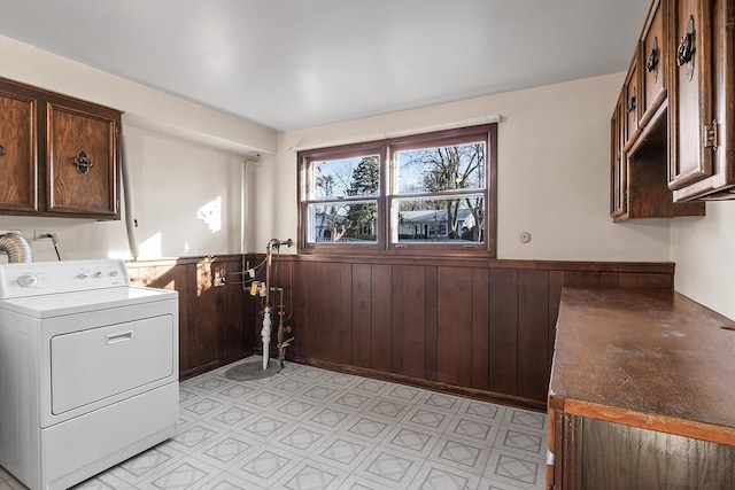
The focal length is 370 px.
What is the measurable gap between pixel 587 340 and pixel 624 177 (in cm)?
125

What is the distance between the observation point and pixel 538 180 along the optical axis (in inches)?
111

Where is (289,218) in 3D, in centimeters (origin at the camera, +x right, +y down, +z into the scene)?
(-83, -28, 398)

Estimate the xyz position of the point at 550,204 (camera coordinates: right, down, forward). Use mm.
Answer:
(1367, -300, 2785)

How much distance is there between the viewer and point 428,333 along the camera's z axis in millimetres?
3221

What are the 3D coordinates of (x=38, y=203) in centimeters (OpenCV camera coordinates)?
(-200, -25, 227)

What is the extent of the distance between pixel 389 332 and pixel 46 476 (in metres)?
2.40

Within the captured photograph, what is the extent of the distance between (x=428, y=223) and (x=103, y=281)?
98.7 inches

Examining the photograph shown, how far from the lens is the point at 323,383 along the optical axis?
3344 mm

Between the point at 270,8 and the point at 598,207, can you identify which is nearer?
the point at 270,8

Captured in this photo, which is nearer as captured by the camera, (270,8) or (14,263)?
(270,8)

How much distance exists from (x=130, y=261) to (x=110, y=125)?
1.08 metres

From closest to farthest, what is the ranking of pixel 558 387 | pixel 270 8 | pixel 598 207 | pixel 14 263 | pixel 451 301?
pixel 558 387 → pixel 270 8 → pixel 14 263 → pixel 598 207 → pixel 451 301

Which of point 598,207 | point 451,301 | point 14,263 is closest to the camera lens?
point 14,263

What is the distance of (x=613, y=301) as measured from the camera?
6.75 feet

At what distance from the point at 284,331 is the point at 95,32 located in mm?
2822

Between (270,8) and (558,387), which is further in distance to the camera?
(270,8)

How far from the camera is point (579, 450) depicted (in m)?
0.83

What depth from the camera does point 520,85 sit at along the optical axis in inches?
110

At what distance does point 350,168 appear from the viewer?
3713 mm

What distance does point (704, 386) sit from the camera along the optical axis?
0.86 m

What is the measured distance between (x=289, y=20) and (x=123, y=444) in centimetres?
252

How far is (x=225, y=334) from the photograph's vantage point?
384 centimetres
